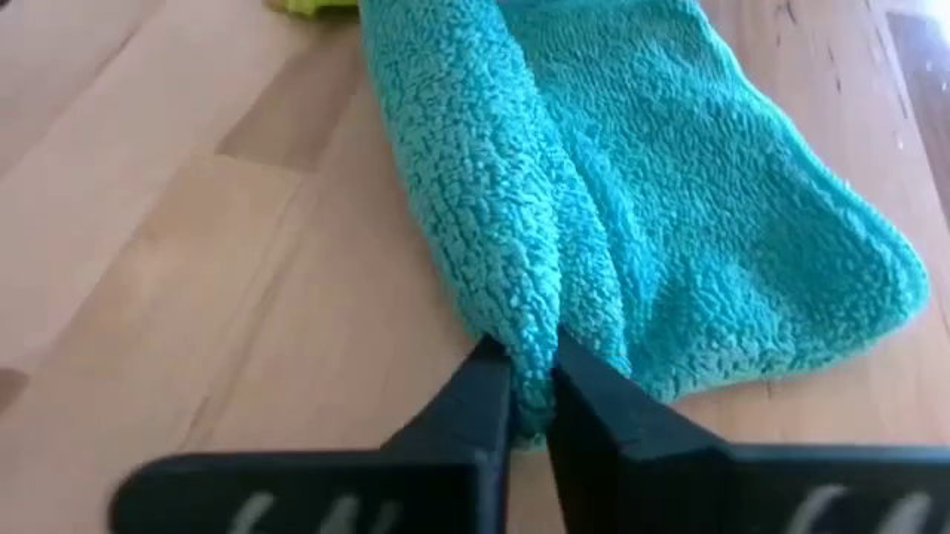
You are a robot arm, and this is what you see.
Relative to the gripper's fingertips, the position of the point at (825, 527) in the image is lower.
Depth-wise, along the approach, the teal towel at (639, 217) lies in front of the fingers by 0.026 m.
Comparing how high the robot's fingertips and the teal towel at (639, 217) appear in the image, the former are lower.
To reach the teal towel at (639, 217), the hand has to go right.
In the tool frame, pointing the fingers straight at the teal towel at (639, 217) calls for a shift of 0.032 m to the right and 0.024 m up.
